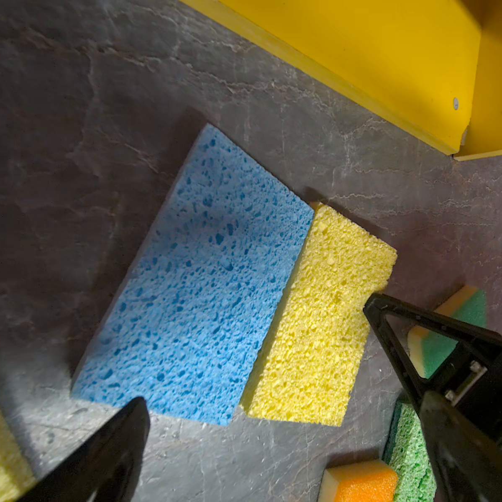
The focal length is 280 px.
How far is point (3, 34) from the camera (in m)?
0.099
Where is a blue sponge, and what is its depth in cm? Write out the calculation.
Location: (175, 346)
Edge pixels: (136, 257), (268, 327)
Span in pixels = sqrt((268 - 136)^2 + (327 - 257)^2) = 149 px
Actual span: about 7.5 cm
Depth = focal length * actual span / span in pixels = 280 * 7.5 / 149 = 14.1 cm
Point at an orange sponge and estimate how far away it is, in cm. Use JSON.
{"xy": [364, 482], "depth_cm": 21.0}
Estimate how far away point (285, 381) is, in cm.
16.4
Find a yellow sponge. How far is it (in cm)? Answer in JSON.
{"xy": [300, 382], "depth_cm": 17.0}
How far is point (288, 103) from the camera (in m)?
0.168
